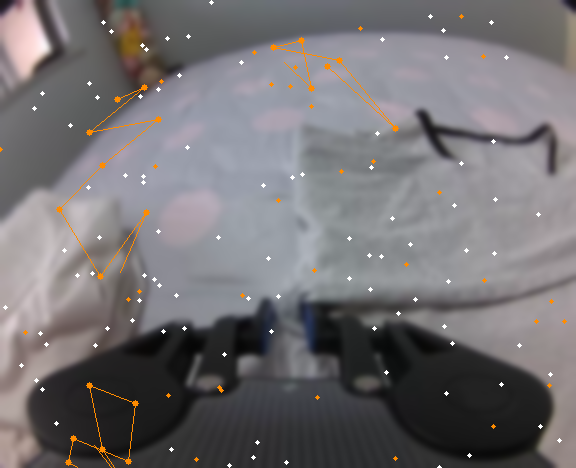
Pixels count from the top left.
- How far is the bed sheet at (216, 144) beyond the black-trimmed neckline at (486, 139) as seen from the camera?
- 90 mm
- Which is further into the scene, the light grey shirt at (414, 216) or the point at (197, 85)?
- the point at (197, 85)
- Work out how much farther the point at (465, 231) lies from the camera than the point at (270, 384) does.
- 103 mm
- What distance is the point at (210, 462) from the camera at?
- 35 mm
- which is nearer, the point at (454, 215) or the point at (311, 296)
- the point at (311, 296)
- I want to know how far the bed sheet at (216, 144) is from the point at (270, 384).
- 312 mm
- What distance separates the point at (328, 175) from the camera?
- 199 mm
